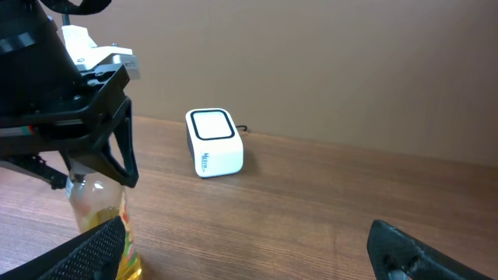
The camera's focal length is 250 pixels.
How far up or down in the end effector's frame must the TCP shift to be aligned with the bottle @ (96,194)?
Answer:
down by 1.6 inches
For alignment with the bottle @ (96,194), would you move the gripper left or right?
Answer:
left
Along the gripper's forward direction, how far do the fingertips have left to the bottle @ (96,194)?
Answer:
3.0 inches
